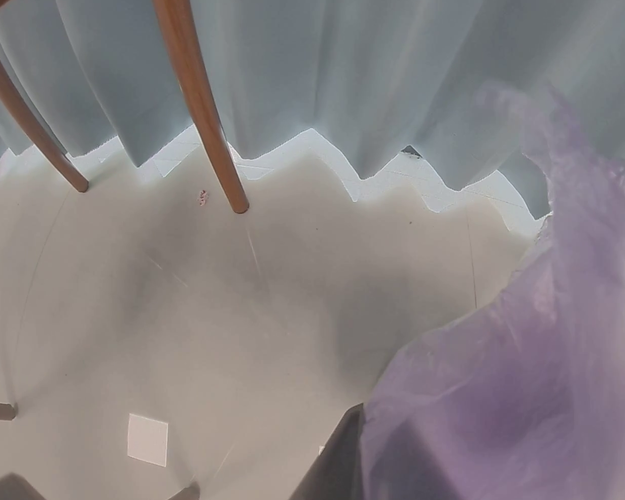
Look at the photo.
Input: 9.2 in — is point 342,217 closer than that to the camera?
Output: Nope.
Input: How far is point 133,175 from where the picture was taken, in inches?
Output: Roughly 18.2 in.
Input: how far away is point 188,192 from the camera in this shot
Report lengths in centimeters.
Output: Roughly 44.6 cm.
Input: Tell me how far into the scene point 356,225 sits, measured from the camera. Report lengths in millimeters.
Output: Roughly 428 mm.
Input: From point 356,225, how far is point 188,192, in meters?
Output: Roughly 0.293 m.
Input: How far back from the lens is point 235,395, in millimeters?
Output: Roughly 319 mm.
